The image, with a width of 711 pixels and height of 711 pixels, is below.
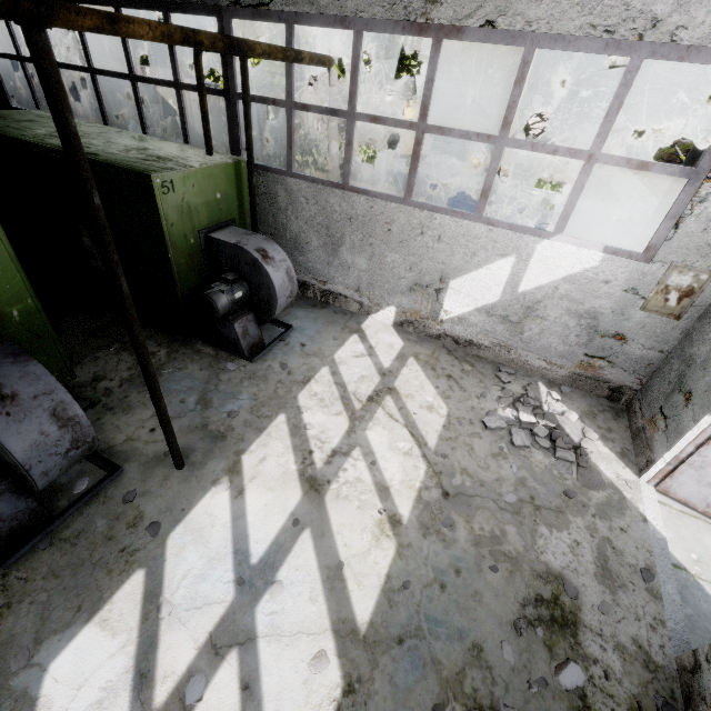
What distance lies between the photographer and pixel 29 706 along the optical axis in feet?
9.75

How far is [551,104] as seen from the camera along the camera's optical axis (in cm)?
884

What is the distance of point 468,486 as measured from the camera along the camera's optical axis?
5070 millimetres

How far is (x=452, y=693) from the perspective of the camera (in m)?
3.31

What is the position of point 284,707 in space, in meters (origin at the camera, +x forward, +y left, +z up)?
(3.13, 0.62, -3.09)

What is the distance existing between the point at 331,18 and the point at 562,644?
353 inches

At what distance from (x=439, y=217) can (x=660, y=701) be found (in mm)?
6755

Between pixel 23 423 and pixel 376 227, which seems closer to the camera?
pixel 23 423

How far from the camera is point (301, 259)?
831 centimetres

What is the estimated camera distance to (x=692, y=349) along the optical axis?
5.40 metres

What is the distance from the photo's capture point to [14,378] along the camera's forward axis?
3.37 meters

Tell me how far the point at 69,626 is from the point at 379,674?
2997 millimetres

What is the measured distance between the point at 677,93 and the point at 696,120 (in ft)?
4.96

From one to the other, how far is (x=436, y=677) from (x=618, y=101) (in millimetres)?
7150

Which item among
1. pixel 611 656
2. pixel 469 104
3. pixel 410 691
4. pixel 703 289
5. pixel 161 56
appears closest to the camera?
pixel 410 691

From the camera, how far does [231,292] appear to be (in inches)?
240

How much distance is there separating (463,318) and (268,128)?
19.7 m

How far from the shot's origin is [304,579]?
12.9ft

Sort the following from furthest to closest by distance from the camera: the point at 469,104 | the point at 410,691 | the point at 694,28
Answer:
the point at 469,104, the point at 694,28, the point at 410,691

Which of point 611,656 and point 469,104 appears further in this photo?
point 469,104

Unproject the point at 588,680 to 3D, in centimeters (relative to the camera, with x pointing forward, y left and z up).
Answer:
(350, -229, -320)

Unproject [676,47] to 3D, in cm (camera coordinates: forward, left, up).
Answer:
(430, -387, 373)

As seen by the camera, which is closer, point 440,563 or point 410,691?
point 410,691
